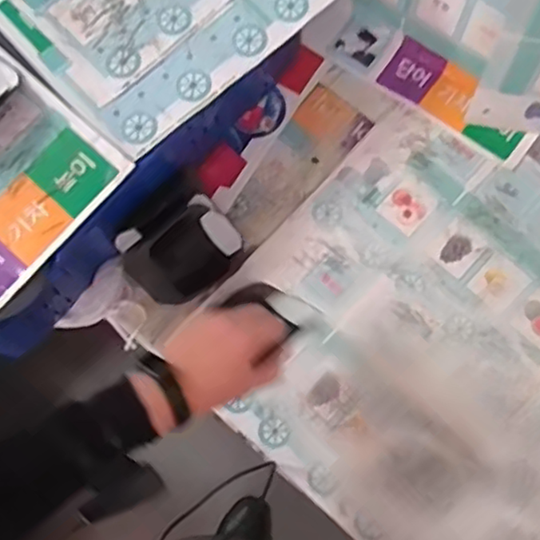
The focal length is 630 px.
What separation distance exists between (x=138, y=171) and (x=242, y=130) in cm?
22.7

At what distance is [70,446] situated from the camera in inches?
20.47

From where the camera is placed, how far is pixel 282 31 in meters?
0.769

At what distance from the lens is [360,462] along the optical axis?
0.766 meters

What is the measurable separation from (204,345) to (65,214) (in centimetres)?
23.5

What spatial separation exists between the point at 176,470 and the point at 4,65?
52.1 centimetres

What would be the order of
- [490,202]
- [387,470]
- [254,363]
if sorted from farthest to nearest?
[490,202], [387,470], [254,363]

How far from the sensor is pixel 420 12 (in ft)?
2.840

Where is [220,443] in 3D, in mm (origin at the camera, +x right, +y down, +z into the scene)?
(-63, 226, 798)

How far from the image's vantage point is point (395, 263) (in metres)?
0.837

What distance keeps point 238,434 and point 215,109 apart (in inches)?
16.16

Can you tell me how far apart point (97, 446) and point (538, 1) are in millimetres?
644

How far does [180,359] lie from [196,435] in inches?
10.08

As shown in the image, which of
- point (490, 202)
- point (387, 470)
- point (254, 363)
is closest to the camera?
point (254, 363)

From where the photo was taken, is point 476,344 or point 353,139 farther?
point 353,139

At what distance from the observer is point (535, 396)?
0.778m

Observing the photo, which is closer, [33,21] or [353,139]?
[33,21]

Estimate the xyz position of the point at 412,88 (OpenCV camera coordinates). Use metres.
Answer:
(0.202, -0.252, 0.919)

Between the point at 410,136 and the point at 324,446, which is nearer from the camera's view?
the point at 324,446

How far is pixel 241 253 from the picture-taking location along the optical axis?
85.0cm

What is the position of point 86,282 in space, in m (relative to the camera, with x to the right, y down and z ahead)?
(-0.237, 0.019, 0.829)

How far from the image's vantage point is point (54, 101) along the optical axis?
0.748 metres

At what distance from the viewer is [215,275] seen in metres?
0.827
